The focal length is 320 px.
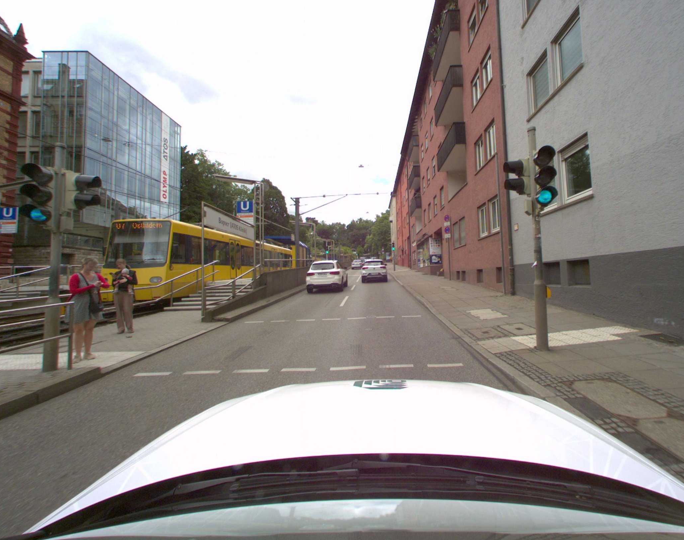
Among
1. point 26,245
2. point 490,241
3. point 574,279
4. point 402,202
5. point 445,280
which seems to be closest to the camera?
point 574,279

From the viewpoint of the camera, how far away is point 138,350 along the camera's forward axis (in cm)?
634

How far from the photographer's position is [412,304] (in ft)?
36.1

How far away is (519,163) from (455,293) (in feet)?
25.9

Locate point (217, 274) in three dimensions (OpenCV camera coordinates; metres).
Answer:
(-5.93, 0.17, 16.46)

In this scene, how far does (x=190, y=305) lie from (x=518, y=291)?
11.0 meters

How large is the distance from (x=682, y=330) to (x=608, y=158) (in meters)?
3.22

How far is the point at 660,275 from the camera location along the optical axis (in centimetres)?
459

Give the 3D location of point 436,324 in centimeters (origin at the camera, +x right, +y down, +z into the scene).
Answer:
(226, 127, 751)

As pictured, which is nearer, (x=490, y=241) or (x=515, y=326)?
(x=515, y=326)

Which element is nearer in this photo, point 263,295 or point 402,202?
point 263,295

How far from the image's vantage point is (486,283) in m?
12.2

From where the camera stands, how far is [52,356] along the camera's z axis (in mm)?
6200

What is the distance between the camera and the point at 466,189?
1448cm

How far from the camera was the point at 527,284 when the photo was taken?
8841mm

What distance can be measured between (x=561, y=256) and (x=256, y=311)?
29.7 ft

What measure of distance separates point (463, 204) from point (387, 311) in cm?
819

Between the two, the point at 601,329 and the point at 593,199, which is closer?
the point at 601,329

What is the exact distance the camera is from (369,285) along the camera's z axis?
19506mm

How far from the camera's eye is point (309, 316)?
31.6 ft

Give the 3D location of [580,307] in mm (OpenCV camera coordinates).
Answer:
(5222, 821, 6556)

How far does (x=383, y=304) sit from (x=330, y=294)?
5.22 meters

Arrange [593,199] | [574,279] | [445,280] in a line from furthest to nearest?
[445,280] → [574,279] → [593,199]
